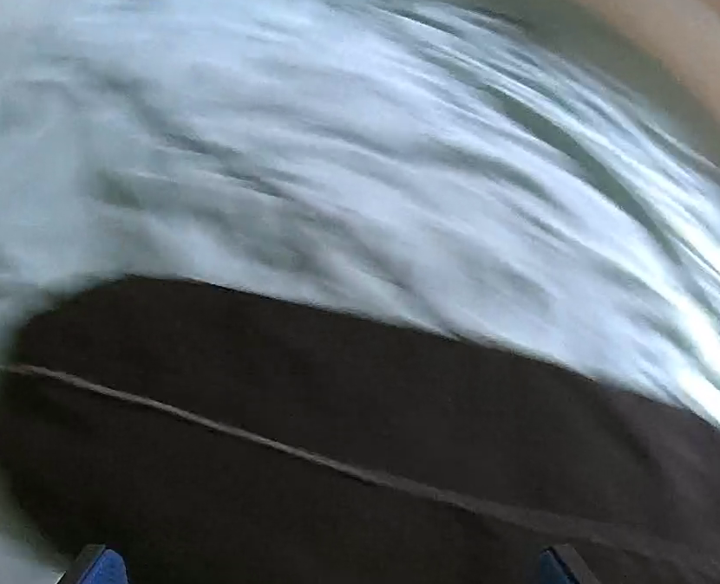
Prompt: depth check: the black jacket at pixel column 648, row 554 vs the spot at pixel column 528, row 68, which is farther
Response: The spot at pixel column 528, row 68.

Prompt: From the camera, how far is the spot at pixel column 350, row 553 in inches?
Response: About 8.8 inches.

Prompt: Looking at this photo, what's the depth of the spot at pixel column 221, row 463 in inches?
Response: About 9.2 inches.

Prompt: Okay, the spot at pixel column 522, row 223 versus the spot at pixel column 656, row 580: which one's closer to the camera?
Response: The spot at pixel column 656, row 580.

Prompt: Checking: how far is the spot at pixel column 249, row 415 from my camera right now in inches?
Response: About 10.0 inches.

